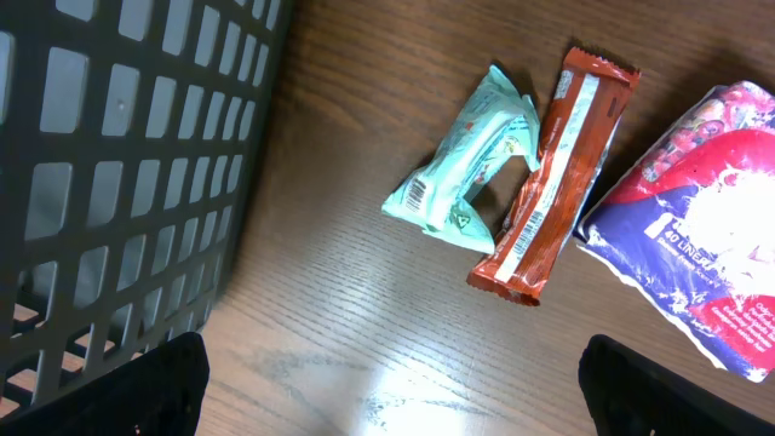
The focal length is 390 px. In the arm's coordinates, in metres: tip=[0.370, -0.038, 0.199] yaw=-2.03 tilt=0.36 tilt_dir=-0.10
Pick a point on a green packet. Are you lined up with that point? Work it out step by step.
Green packet: at (493, 132)
Spot straight below the gripper: (425, 230)
Error right in the picture: about 0.043 m
Error up in the picture: about 0.069 m
Picture right, in the arm's axes = (cos(yaw), sin(yaw)) = (cos(-2.03), sin(-2.03)) = (-0.443, -0.896)
Picture up, in the arm's axes = (-sin(yaw), cos(yaw)) = (0.896, -0.443)
Move = error right * picture right + error up * picture up = 0.043 * (-0.443, -0.896) + 0.069 * (0.896, -0.443) = (0.043, -0.069) m
Goal = tip + move = (0.370, -0.038) + (0.043, -0.069) = (0.413, -0.107) m
Distance to move = sqrt(0.043^2 + (-0.069)^2) = 0.081 m
Lined up (within 0.02 m)? 0.081 >= 0.02, so no
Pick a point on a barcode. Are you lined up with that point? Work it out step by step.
Barcode: at (528, 234)
Spot straight below the gripper: (425, 230)
Error right in the picture: about 0.070 m
Error up in the picture: about 0.005 m
Picture right, in the arm's axes = (cos(yaw), sin(yaw)) = (cos(-2.03), sin(-2.03)) = (-0.443, -0.896)
Picture up, in the arm's axes = (-sin(yaw), cos(yaw)) = (0.896, -0.443)
Move = error right * picture right + error up * picture up = 0.070 * (-0.443, -0.896) + 0.005 * (0.896, -0.443) = (-0.027, -0.065) m
Goal = tip + move = (0.370, -0.038) + (-0.027, -0.065) = (0.343, -0.103) m
Distance to move = sqrt((-0.027)^2 + (-0.065)^2) = 0.070 m
Lined up (within 0.02 m)? 0.070 >= 0.02, so no
